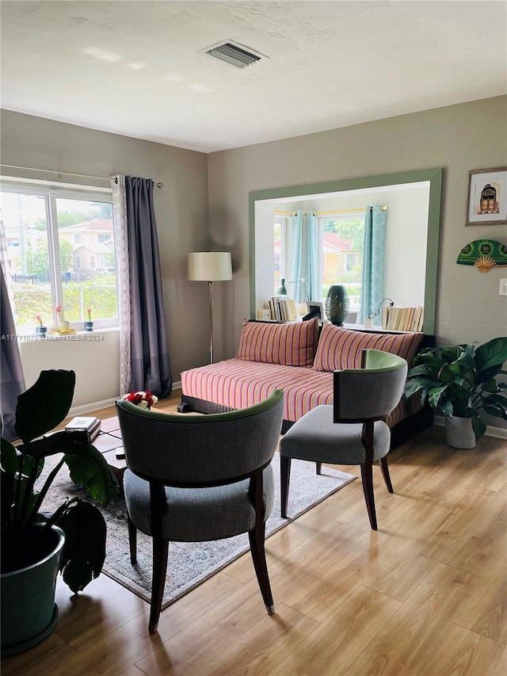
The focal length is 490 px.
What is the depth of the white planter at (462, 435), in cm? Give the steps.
Opposite edges: (460, 417), (460, 449)
True span ≈ 24.0 cm
Apparent span = 449 - 417 = 32 px
Distance from the camera = focal length · true span / apparent span = 490 · 24.0 / 32 = 367.5 cm
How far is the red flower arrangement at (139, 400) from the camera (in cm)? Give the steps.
Opposite edges: (123, 396), (157, 402)
True span ≈ 21.7 cm
Apparent span = √((157 - 123)² + (402 - 396)²) = 35 px
Distance from the camera = focal length · true span / apparent span = 490 · 21.7 / 35 = 303.8 cm
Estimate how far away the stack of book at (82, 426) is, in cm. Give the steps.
Opposite edges: (64, 429), (100, 429)
True span ≈ 22.5 cm
Apparent span = 100 - 64 = 36 px
Distance from the camera = focal length · true span / apparent span = 490 · 22.5 / 36 = 306.2 cm
